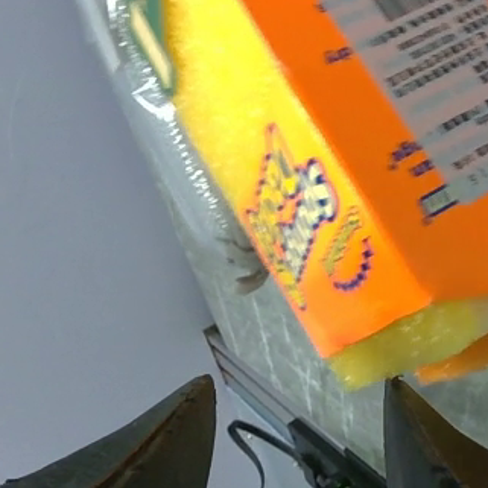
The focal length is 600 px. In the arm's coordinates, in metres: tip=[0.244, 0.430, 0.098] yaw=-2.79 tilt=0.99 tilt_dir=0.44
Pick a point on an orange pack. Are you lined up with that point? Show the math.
Orange pack: pixel (464, 160)
Going straight down, the gripper lands at: (339, 367)
Gap right in the picture ≈ 0.003 m
Gap up in the picture ≈ 0.057 m
Picture right, in the arm's axes = (cos(yaw), sin(yaw)) = (cos(-2.79), sin(-2.79)) = (-0.939, -0.344)
Picture up, in the arm's axes = (-sin(yaw), cos(yaw)) = (0.344, -0.939)
Move = gap right × picture right + gap up × picture up = 0.003 × (-0.939, -0.344) + 0.057 × (0.344, -0.939) = (0.017, -0.055) m
Target = tip + move = (0.244, 0.430) + (0.017, -0.055) = (0.261, 0.375) m
Distance to move = √(0.017² + (-0.055)²) = 0.058 m
Lined up (within 0.02 m)? 0.058 ≥ 0.02, so no
